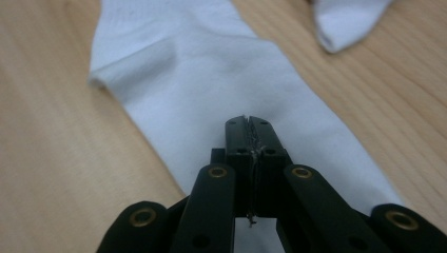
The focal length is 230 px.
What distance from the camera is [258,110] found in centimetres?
10.1

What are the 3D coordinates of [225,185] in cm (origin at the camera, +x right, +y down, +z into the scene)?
(0.1, 1.7, 6.6)

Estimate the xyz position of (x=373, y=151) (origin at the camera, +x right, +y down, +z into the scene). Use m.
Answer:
(0.077, 0.013, 0.116)

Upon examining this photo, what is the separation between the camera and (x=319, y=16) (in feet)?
0.416

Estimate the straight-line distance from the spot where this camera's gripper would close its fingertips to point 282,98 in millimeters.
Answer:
31

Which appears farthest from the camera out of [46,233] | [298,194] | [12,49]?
[12,49]

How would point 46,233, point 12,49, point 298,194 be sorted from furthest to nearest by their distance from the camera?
point 12,49 → point 46,233 → point 298,194

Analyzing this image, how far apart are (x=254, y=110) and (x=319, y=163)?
0.034 metres

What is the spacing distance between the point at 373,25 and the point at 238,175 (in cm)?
13.2

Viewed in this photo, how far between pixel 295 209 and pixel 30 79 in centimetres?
14.3

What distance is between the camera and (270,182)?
0.251 ft

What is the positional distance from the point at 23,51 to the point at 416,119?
21.6cm

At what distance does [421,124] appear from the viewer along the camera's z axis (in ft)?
0.398

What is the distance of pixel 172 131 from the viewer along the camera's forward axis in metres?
0.114

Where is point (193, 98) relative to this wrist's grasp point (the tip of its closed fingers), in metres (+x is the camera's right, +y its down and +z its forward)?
(-0.024, -0.021, 0.006)

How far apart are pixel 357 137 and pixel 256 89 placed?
0.058 metres

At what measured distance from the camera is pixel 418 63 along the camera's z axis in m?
0.132

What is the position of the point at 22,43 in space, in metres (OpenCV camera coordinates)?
(-0.111, -0.046, 0.126)

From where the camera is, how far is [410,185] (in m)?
0.112

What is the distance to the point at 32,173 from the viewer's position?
10.6 cm

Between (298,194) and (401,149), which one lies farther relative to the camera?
(401,149)

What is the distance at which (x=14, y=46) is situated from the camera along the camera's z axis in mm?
126

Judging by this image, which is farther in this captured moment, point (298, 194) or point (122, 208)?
point (122, 208)

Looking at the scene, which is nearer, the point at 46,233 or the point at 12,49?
the point at 46,233

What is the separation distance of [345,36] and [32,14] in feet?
0.591

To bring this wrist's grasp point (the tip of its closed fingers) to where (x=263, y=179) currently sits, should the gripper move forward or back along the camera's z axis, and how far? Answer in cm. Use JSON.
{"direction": "back", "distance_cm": 3.6}

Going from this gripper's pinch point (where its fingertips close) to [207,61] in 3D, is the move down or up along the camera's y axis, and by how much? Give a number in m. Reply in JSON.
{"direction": "up", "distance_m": 0.041}
